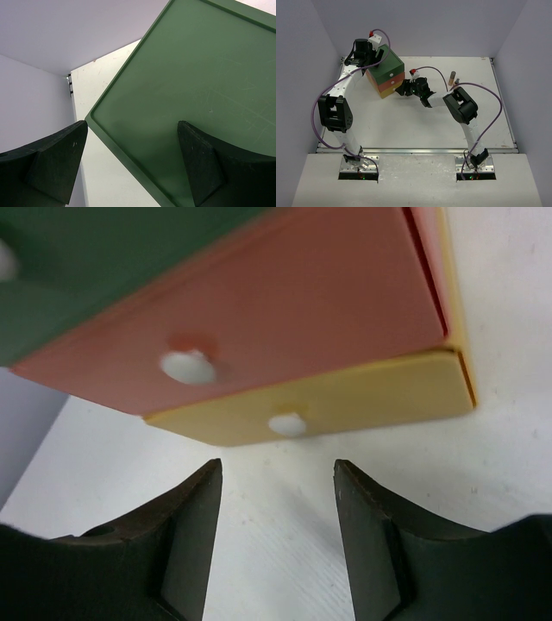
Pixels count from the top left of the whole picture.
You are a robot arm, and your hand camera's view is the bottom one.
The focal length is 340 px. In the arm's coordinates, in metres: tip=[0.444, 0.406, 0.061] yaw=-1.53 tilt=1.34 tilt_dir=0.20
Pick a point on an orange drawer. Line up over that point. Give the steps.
Orange drawer: pixel (285, 302)
Where the gripper would land: (344, 498)
Gap right in the image: about 0.039 m (as if seen from straight overhead; perspective puts the point's pixel left of the landing spot)
Gap up in the image: about 0.034 m
Image right, in the arm's axes = (cos(yaw), sin(yaw)) = (cos(-1.53), sin(-1.53)) = (0.041, -0.999)
Image up, in the arm's axes = (-sin(yaw), cos(yaw)) = (0.999, 0.041)
Move = gap right * image right + gap up * image up = 0.039 * (0.041, -0.999) + 0.034 * (0.999, 0.041) = (0.036, -0.038) m
Target = tip + move = (0.444, 0.406) + (0.036, -0.038) = (0.480, 0.368) m
Distance to move = sqrt(0.036^2 + (-0.038)^2) = 0.052 m
Lined up already (within 0.02 m)? 0.052 >= 0.02, so no
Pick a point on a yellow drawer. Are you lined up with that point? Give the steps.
Yellow drawer: pixel (345, 392)
Where the gripper would land: (344, 498)
Gap right in the image: about 0.031 m
Gap up in the image: about 0.037 m
Image right, in the arm's axes = (cos(yaw), sin(yaw)) = (cos(-1.53), sin(-1.53)) = (0.041, -0.999)
Image up, in the arm's axes = (-sin(yaw), cos(yaw)) = (0.999, 0.041)
Move = gap right * image right + gap up * image up = 0.031 * (0.041, -0.999) + 0.037 * (0.999, 0.041) = (0.038, -0.029) m
Target = tip + move = (0.444, 0.406) + (0.038, -0.029) = (0.482, 0.377) m
Distance to move = sqrt(0.038^2 + (-0.029)^2) = 0.048 m
Lined up (within 0.02 m)? 0.048 >= 0.02, so no
